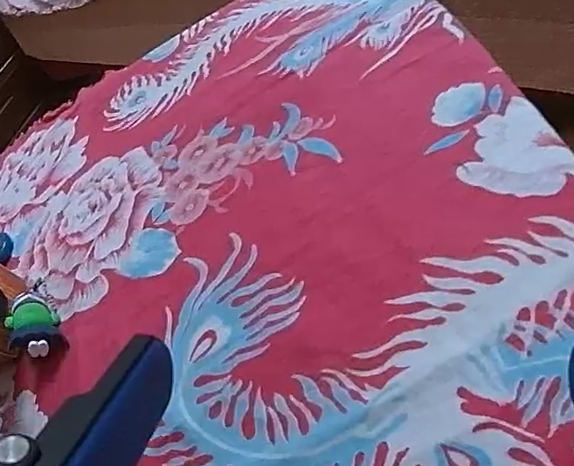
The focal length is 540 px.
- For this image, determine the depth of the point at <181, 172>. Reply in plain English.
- The point at <181, 172> appears at a camera distance of 27.7 cm.
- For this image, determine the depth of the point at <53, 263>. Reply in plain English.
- The point at <53, 263> appears at a camera distance of 29.4 cm.
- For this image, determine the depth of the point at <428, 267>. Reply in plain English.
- The point at <428, 267> appears at a camera distance of 17.9 cm.
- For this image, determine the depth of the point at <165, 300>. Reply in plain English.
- The point at <165, 300> appears at a camera distance of 23.3 cm.
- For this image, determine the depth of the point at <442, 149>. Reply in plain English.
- The point at <442, 149> appears at a camera distance of 20.4 cm.
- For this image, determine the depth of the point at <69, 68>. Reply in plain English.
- The point at <69, 68> appears at a camera distance of 154.7 cm.
